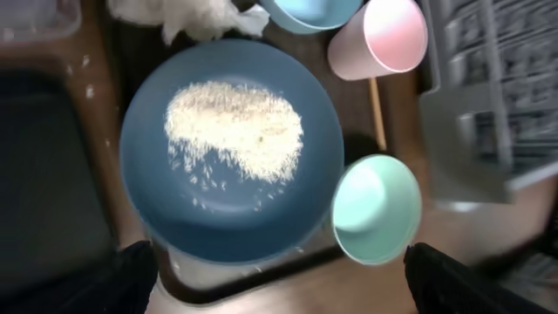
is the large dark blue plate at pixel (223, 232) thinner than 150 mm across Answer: no
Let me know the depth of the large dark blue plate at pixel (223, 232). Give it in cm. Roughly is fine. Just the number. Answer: 28
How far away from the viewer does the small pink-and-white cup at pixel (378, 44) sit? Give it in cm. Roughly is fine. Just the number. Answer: 30
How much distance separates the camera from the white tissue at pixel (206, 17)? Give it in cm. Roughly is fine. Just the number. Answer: 26
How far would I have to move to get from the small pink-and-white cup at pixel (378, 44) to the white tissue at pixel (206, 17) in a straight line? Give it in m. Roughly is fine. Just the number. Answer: 0.18
